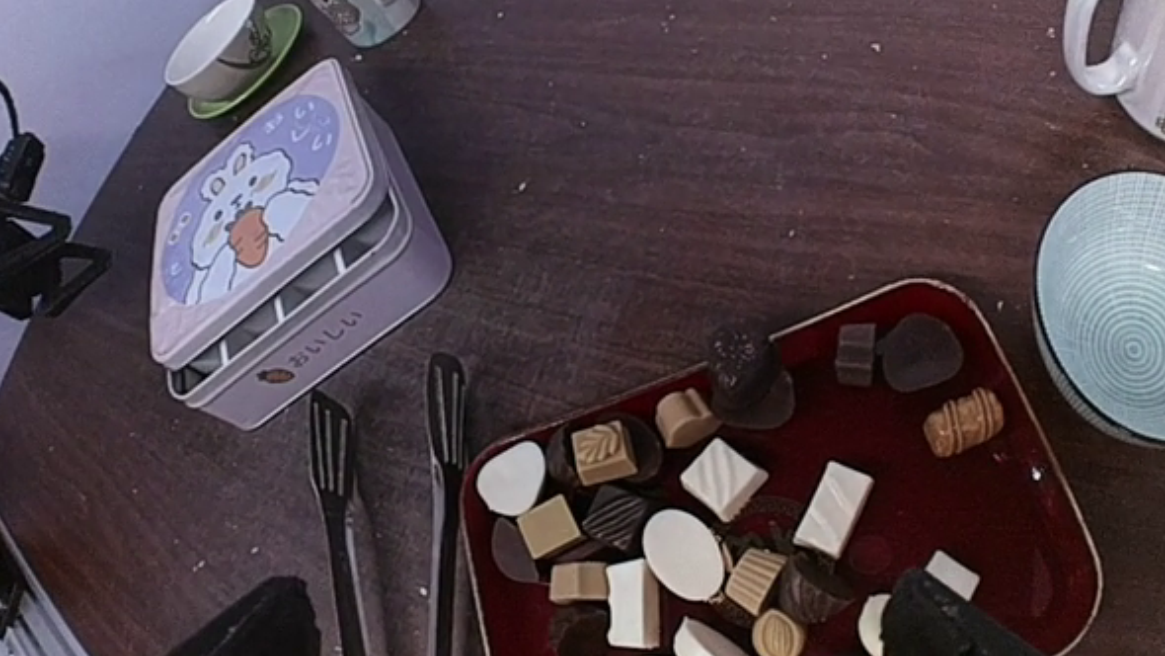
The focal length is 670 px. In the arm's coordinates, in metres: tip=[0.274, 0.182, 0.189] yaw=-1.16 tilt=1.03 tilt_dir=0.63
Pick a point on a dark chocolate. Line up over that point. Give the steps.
Dark chocolate: pixel (579, 625)
Where the gripper would land: (748, 633)
Gap right in the picture: about -0.063 m
Gap up in the picture: about 0.007 m
Picture right, in the arm's axes = (cos(yaw), sin(yaw)) = (cos(-1.16), sin(-1.16)) = (0.399, -0.917)
Picture up, in the arm's axes = (-sin(yaw), cos(yaw)) = (0.917, 0.399)
Move = gap right * picture right + gap up * picture up = -0.063 * (0.399, -0.917) + 0.007 * (0.917, 0.399) = (-0.019, 0.061) m
New position = tip + move = (0.274, 0.182) + (-0.019, 0.061) = (0.255, 0.243) m
Length of the move = sqrt((-0.019)^2 + 0.061^2) = 0.064 m
Lined up before the move (within 0.02 m)? 0.064 >= 0.02, so no
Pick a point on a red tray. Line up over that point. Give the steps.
Red tray: pixel (996, 504)
Where the gripper would land: (748, 633)
Gap right in the picture: about 0.104 m
Gap up in the picture: about 0.034 m
Picture right, in the arm's axes = (cos(yaw), sin(yaw)) = (cos(-1.16), sin(-1.16)) = (0.399, -0.917)
Picture up, in the arm's axes = (-sin(yaw), cos(yaw)) = (0.917, 0.399)
Move = gap right * picture right + gap up * picture up = 0.104 * (0.399, -0.917) + 0.034 * (0.917, 0.399) = (0.073, -0.082) m
New position = tip + move = (0.274, 0.182) + (0.073, -0.082) = (0.347, 0.100) m
Length of the move = sqrt(0.073^2 + (-0.082)^2) = 0.110 m
Lined up before the move (within 0.02 m)? 0.110 >= 0.02, so no
